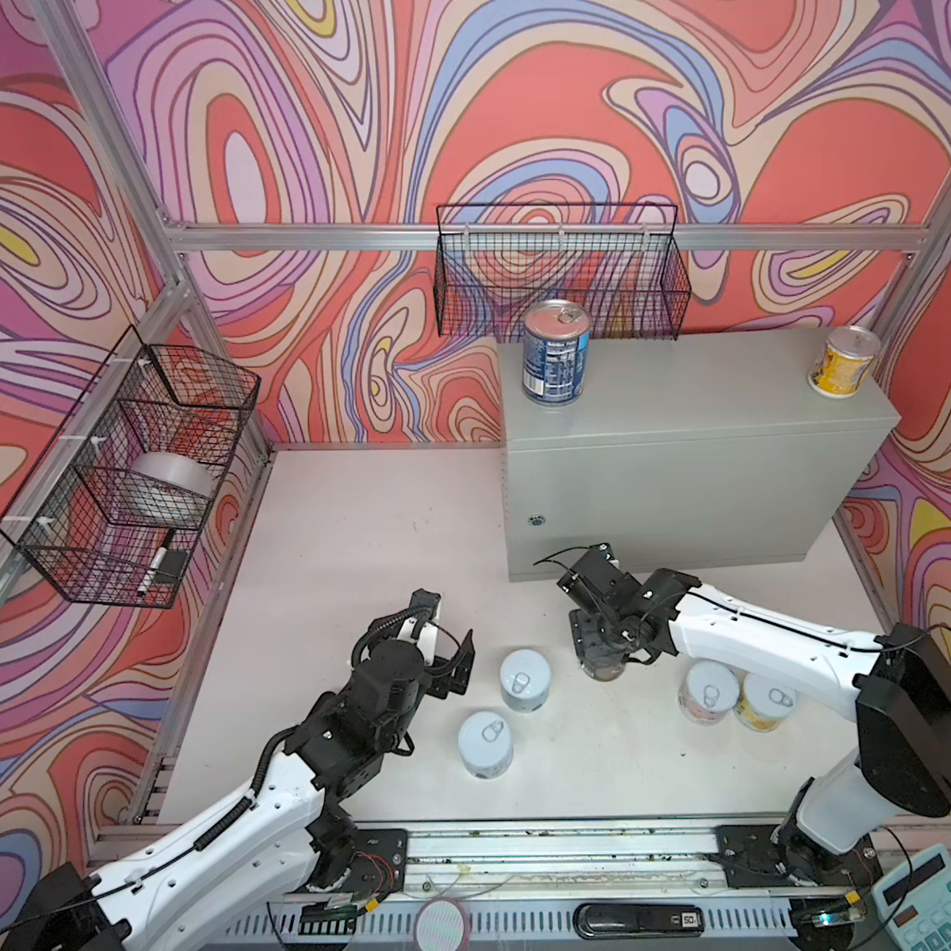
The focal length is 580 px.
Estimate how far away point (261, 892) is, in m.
0.575
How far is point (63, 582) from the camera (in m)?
0.675
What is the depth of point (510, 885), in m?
0.733
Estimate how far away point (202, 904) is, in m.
0.527
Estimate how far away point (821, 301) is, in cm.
104.9
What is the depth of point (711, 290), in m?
1.040
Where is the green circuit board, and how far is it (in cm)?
(317, 920), 72.1 cm
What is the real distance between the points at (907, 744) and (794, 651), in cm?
10.0
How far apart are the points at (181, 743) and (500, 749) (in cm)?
47.0
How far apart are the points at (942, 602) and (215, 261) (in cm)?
129.8
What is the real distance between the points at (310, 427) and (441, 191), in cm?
56.7
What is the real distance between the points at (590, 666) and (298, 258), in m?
0.814
